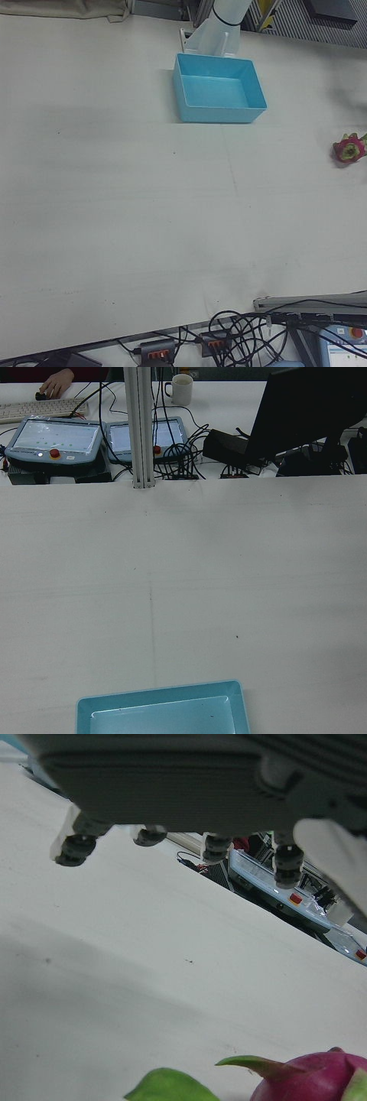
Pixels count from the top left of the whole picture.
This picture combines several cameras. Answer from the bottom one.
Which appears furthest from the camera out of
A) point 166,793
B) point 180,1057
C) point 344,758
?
point 180,1057

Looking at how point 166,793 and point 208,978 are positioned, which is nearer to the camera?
point 166,793

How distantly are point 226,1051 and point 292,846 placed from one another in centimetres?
21.9

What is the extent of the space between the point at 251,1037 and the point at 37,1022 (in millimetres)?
218

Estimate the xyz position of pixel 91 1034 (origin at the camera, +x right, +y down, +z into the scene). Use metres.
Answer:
(-0.068, 0.087, 0.261)

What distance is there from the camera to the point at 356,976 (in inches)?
29.04

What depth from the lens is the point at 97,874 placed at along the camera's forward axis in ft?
1.49

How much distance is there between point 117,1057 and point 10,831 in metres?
0.30

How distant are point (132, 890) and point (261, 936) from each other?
0.840ft

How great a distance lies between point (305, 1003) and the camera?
0.50 m

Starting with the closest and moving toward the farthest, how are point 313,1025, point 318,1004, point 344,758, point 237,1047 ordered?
point 344,758
point 237,1047
point 313,1025
point 318,1004

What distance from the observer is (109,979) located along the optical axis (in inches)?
12.47

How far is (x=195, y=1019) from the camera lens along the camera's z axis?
341mm

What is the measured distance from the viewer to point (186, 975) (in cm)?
39.0

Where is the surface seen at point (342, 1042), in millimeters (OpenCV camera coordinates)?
(213, 168, 473)

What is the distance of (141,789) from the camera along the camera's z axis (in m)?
0.10

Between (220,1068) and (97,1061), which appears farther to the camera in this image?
(220,1068)

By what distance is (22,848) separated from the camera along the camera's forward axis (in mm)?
405

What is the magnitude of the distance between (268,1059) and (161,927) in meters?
0.24

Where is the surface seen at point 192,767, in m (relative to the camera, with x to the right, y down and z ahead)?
(0.002, -0.037, 0.086)

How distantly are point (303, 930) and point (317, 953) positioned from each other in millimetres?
148

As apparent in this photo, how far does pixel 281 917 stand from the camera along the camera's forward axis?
82.7 cm

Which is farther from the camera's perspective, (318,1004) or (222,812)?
(318,1004)
